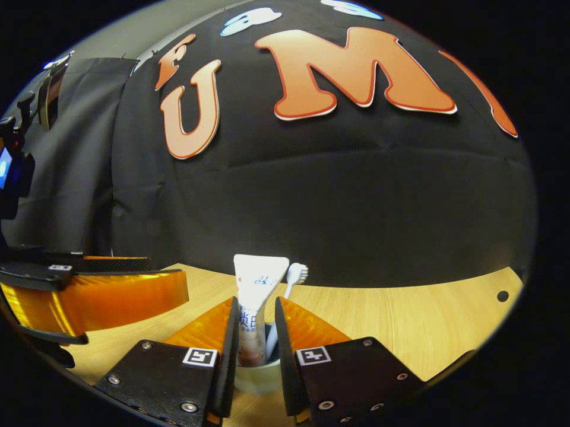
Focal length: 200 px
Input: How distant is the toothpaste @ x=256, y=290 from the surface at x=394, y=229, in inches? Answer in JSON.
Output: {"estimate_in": 10.6}
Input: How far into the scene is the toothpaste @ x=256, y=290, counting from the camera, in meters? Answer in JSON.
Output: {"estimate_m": 0.140}
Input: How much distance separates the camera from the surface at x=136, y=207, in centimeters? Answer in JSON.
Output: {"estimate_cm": 53.8}
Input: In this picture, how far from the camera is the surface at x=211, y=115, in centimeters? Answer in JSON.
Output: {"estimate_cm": 38.6}
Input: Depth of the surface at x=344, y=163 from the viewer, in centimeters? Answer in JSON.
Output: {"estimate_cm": 30.5}
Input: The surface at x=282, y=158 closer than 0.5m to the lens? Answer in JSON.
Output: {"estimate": true}
